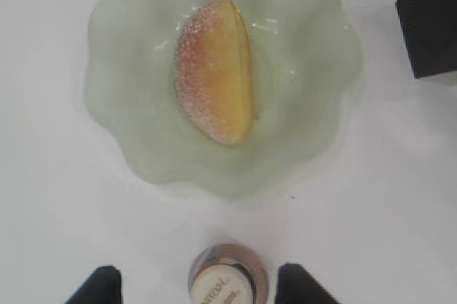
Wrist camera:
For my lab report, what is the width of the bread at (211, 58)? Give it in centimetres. 6.0 centimetres
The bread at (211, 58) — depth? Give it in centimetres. 38.6 centimetres
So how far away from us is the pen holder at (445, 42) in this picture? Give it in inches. 14.3 inches
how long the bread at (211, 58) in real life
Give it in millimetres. 111 millimetres
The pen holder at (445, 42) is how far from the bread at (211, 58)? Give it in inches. 6.6 inches
